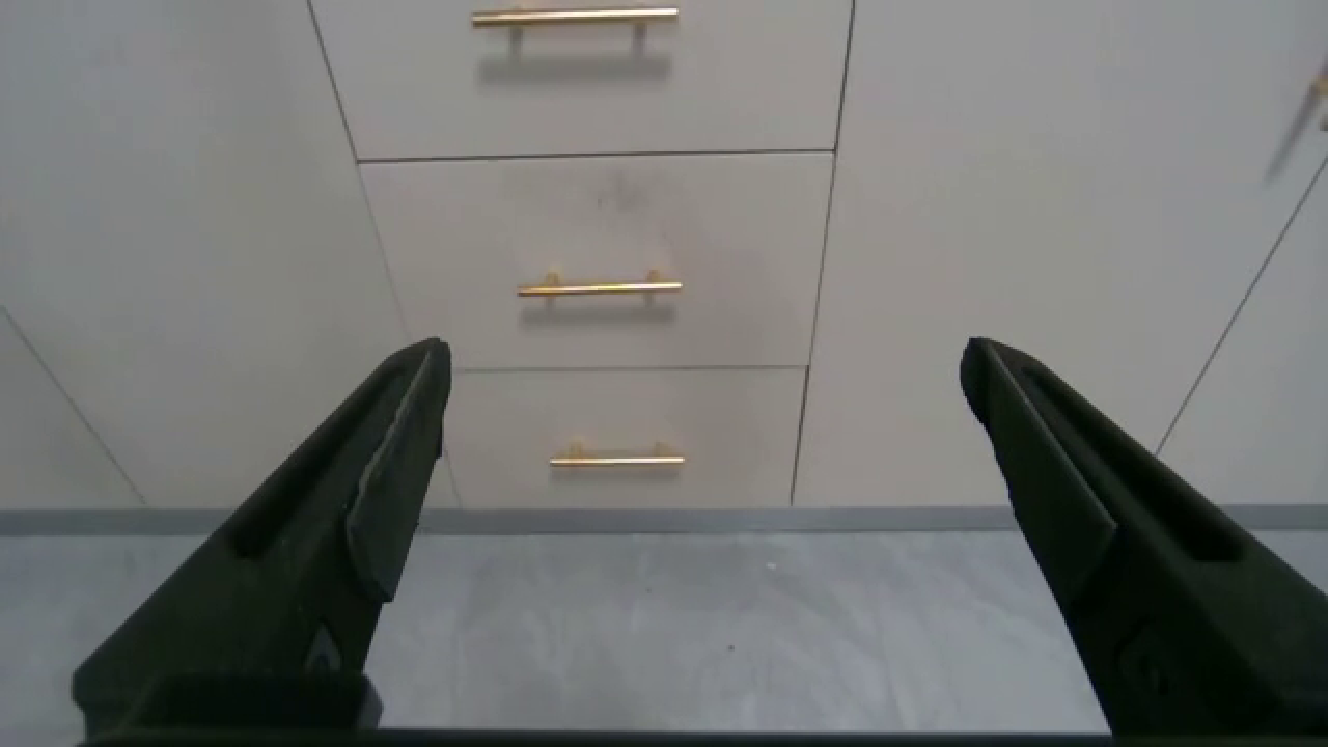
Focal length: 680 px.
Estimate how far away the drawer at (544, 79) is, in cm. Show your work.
Actual size ≈ 40.5 cm
Endpoints: (335, 79), (841, 79)
Size in the image = 841 - 335 = 506 px
Depth = focal length * actual size / size in the image = 680 * 40.5 / 506 = 54.4 cm
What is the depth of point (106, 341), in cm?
72.9
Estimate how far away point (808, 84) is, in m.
0.541
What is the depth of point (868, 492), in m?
0.865
